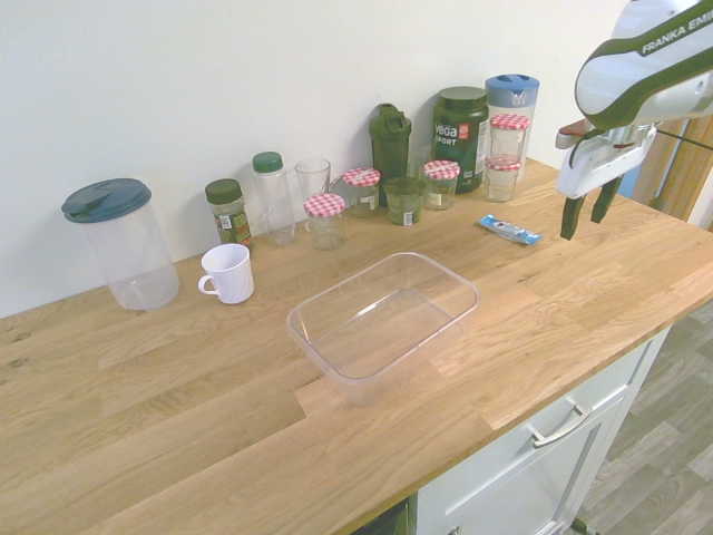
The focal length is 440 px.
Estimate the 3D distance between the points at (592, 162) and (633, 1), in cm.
19.9
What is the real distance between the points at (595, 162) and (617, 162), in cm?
6.5
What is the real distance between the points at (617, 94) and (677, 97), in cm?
7.1
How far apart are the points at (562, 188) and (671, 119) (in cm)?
15.8
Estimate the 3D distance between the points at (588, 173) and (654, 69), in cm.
21.0
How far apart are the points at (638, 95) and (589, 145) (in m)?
0.159
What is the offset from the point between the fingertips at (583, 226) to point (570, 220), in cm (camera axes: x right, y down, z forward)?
-4.4, -0.7, -4.7
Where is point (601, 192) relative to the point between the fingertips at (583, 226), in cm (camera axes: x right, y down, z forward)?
2.6, -5.9, -0.9
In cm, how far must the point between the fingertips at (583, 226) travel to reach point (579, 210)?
7.8
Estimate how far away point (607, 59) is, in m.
0.488
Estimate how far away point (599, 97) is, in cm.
50.1
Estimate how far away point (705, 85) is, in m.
0.486
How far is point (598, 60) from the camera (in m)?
0.498
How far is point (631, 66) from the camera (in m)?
0.463
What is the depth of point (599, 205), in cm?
76.3
